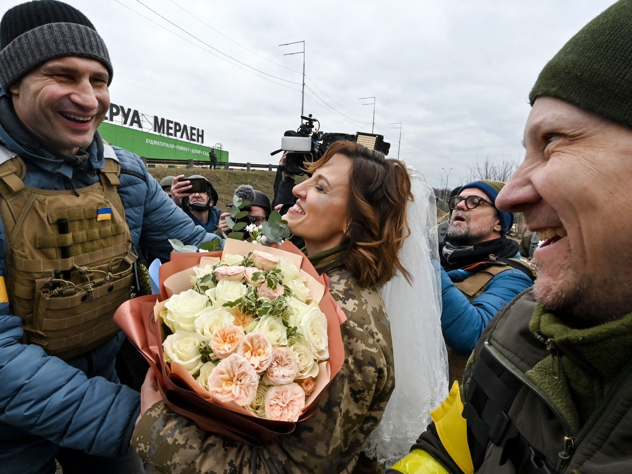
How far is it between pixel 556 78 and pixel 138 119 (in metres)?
31.8

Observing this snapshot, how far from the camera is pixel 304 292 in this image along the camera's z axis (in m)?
1.55

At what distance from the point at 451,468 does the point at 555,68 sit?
1.34m

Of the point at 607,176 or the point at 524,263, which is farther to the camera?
the point at 524,263

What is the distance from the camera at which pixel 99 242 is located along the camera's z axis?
206 cm

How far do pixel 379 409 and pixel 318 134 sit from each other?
4245 millimetres

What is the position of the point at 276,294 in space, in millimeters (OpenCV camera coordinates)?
(-145, 228, 1479)

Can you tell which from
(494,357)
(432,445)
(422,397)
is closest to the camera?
(494,357)

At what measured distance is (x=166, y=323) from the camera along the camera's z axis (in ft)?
4.80

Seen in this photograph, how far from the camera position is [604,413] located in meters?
0.77

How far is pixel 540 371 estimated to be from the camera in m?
0.97

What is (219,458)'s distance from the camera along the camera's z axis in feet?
4.50

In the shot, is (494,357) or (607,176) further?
(494,357)

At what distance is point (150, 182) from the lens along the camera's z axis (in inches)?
101

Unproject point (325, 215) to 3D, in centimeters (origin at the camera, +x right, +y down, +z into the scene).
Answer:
(6, -12, 214)

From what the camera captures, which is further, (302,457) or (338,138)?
(338,138)

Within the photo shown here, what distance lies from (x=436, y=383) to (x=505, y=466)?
4.95ft

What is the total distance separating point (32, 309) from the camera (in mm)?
1843

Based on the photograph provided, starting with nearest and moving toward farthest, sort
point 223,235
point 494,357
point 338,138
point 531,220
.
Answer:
1. point 531,220
2. point 494,357
3. point 223,235
4. point 338,138

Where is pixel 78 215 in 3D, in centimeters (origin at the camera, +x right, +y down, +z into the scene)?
(-114, -10, 195)

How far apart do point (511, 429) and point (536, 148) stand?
801 mm

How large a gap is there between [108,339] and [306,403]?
1.45 m

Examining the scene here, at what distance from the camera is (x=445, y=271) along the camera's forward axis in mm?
2950
